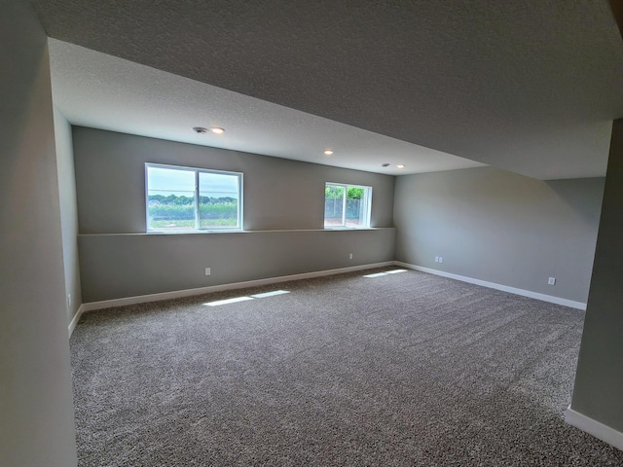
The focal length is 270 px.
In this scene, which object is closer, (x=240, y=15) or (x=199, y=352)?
(x=240, y=15)

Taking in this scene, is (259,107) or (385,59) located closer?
(385,59)

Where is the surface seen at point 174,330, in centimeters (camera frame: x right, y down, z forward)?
(-152, 108, 296)

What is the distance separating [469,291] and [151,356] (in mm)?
4898

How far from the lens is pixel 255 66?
3.94ft

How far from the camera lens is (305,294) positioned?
436 centimetres

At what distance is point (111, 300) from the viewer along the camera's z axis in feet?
11.6

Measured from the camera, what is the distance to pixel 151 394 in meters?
1.96

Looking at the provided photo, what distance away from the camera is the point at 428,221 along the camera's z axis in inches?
240

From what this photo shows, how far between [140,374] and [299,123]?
275 centimetres

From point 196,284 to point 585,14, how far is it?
4.50 meters

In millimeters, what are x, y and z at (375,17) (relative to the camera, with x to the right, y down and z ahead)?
(203, -687, 849)

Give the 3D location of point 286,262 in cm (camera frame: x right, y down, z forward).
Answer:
(-48, 55, 510)

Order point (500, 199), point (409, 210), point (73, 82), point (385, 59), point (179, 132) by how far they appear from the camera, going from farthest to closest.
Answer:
point (409, 210)
point (500, 199)
point (179, 132)
point (73, 82)
point (385, 59)

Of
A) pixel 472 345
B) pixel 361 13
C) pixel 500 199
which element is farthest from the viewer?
pixel 500 199

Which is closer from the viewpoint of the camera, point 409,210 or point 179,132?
point 179,132

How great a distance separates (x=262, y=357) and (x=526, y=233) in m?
4.89

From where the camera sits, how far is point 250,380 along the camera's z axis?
2.15 meters

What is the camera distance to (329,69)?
3.91 ft

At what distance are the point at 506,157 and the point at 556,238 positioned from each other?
2.63 metres

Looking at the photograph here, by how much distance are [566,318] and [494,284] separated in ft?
4.51

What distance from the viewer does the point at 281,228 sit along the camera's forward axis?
5.12m

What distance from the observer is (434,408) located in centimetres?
191
